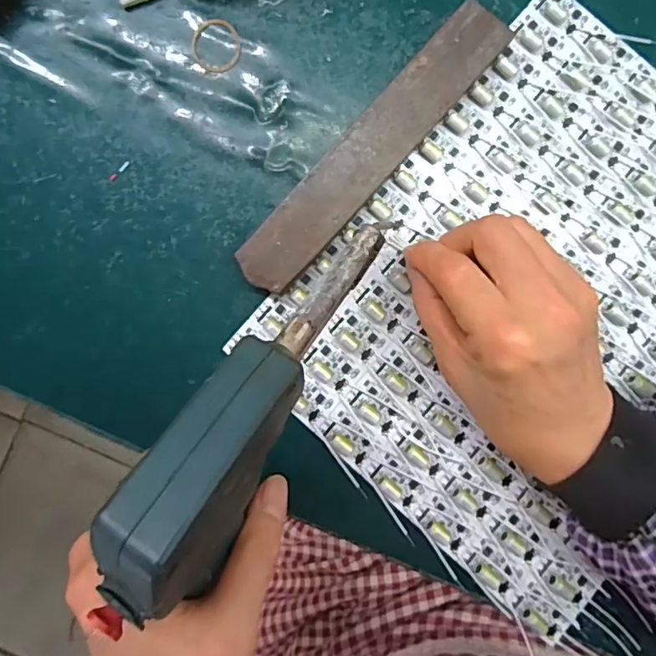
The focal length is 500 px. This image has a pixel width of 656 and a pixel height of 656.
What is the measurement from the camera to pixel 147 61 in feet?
0.875

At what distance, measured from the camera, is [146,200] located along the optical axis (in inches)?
10.96

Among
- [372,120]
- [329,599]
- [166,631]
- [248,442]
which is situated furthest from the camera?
[329,599]

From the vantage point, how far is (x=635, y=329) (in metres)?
0.292

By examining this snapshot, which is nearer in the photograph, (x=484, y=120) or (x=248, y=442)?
(x=248, y=442)

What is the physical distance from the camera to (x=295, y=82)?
10.62 inches

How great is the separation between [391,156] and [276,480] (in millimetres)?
172

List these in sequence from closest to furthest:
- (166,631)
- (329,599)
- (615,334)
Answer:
(166,631) < (615,334) < (329,599)

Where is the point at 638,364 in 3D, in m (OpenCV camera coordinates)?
(0.176, 0.016, 0.294)

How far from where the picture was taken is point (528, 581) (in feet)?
1.020

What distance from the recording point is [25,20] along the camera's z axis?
26.0cm

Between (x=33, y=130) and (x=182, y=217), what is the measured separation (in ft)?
0.327

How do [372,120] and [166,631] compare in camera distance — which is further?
[372,120]

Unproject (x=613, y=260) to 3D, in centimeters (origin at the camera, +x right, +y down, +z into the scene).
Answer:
(16.5, -4.3, 28.7)

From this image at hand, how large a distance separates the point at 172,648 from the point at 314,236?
181 millimetres

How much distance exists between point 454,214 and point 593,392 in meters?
0.114

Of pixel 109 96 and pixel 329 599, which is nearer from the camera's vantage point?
pixel 109 96

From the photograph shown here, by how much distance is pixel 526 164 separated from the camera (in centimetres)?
27.8

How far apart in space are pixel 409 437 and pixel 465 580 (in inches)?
3.10

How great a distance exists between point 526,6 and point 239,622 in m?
0.338

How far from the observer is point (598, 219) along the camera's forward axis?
283mm

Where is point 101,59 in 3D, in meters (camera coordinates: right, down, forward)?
(-0.131, -0.157, 0.265)

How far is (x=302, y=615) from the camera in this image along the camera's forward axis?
404 millimetres
